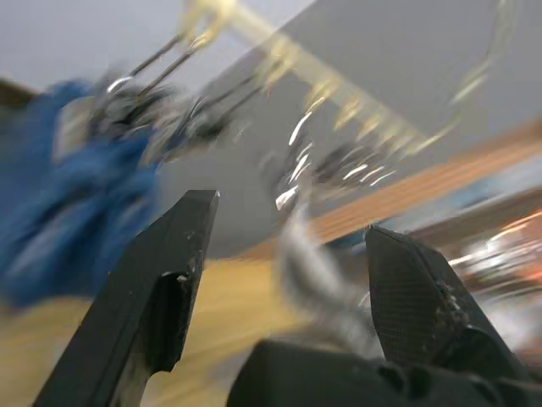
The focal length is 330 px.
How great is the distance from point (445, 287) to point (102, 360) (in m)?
0.068

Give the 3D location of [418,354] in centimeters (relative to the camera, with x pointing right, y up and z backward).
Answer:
(3.3, -3.4, -7.3)

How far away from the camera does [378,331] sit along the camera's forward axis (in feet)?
0.307

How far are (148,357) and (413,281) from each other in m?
0.060

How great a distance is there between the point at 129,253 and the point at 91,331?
1.7 centimetres

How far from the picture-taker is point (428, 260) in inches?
3.17

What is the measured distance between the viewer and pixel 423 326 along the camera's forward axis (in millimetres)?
73

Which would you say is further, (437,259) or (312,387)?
(437,259)

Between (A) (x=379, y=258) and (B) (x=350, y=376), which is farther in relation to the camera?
(A) (x=379, y=258)

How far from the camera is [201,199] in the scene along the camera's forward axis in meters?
0.091

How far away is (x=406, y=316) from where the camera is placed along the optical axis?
8.0cm

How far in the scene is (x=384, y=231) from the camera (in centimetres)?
10.1

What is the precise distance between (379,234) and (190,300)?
59 millimetres

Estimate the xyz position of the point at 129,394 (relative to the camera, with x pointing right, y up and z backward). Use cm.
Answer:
(-2.4, -3.3, -5.7)

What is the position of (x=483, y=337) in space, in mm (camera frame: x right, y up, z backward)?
(41, -26, -63)

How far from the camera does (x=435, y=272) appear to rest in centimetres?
7.6

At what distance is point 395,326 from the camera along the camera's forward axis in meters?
0.084

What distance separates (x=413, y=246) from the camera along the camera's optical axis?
87 millimetres

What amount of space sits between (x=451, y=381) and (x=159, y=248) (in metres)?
0.058
